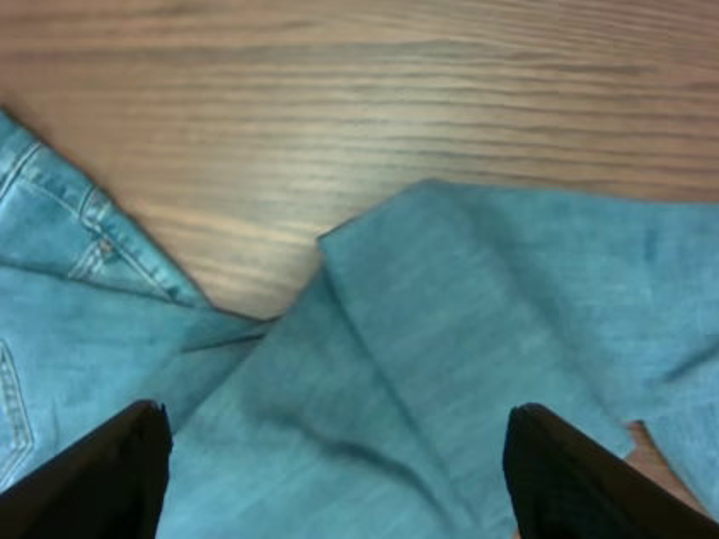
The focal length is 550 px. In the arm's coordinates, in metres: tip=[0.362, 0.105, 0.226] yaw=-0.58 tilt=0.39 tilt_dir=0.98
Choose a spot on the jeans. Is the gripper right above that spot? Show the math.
Jeans: at (2, 316)
Going straight down, the gripper lands at: (336, 279)
Offset right in the picture ≈ -0.192 m
Offset up in the picture ≈ -0.023 m
Picture right, in the arm's axes = (cos(yaw), sin(yaw)) = (cos(-0.58), sin(-0.58)) = (0.836, -0.548)
Picture up, in the arm's axes = (-sin(yaw), cos(yaw)) = (0.548, 0.836)
Move = offset right · picture right + offset up · picture up = -0.192 · (0.836, -0.548) + (-0.023) · (0.548, 0.836) = (-0.173, 0.086) m
Target = tip + move = (0.362, 0.105) + (-0.173, 0.086) = (0.189, 0.191) m
Distance to move = √((-0.173)² + 0.086²) = 0.193 m
Lined up (within 0.02 m)? 0.193 ≥ 0.02, so no
